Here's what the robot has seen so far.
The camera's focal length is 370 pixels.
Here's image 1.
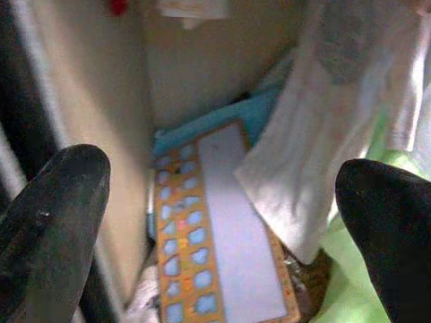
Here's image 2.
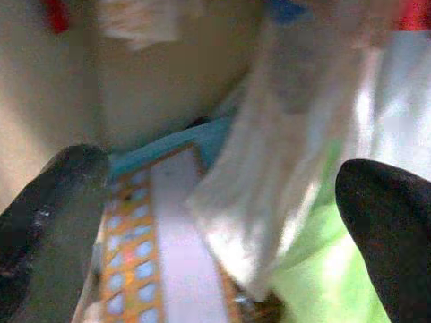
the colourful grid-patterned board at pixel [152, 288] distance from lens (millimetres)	574
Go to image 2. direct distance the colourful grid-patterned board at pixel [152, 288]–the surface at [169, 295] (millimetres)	32
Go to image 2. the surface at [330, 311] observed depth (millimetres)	389
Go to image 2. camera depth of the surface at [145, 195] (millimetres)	708
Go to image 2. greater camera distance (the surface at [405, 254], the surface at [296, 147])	surface at [296, 147]
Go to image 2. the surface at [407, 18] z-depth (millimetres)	218
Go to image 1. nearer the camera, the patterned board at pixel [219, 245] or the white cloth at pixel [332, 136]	white cloth
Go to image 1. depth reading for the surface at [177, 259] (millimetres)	631
